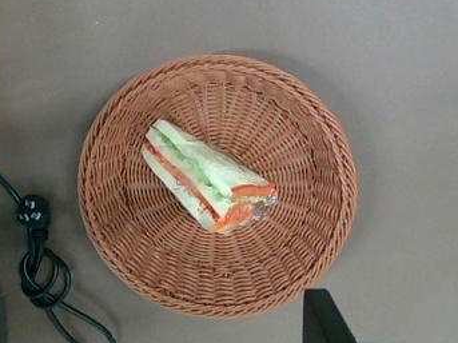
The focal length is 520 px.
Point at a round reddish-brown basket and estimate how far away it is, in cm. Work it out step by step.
Pixel: (243, 106)
Edges: (79, 186), (355, 186)
Size in the image = 355 - 79 = 276 px
True size ≈ 28.7 cm
Distance from the camera = focal length × true size / size in the image = 520 × 28.7 / 276 = 54.1 cm
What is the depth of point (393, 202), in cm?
58.2
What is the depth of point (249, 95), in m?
0.55
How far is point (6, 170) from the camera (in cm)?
60.2
